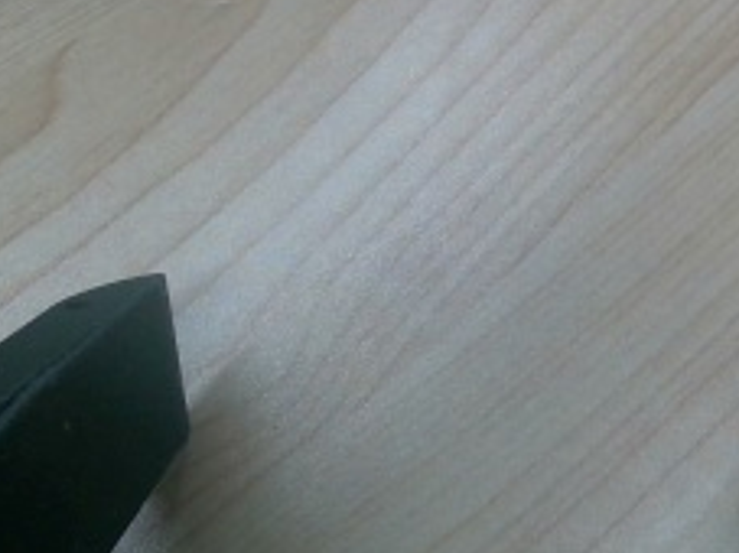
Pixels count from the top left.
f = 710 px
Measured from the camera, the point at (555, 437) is 8.0 cm away.
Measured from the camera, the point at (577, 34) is 10.6 cm away.
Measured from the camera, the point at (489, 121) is 10.1 cm away.
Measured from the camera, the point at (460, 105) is 10.2 cm away.
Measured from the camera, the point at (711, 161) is 9.4 cm away.
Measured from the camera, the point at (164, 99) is 10.8 cm away.
